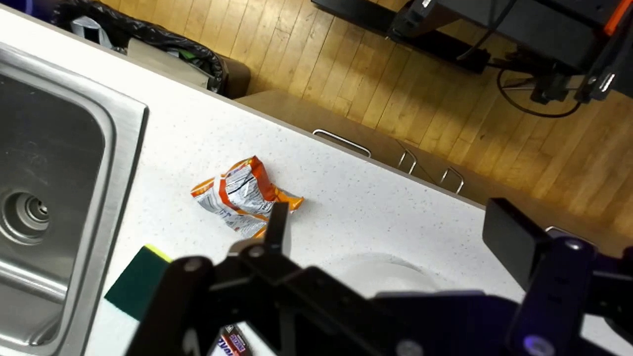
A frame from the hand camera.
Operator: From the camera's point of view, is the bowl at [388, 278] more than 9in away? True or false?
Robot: true
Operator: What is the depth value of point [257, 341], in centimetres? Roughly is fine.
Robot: 56cm
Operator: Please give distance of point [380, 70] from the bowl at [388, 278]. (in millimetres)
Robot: 895mm
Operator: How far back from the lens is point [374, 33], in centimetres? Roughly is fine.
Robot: 119cm
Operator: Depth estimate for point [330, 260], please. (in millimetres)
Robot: 516mm
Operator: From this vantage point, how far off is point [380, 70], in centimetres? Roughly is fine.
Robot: 124cm
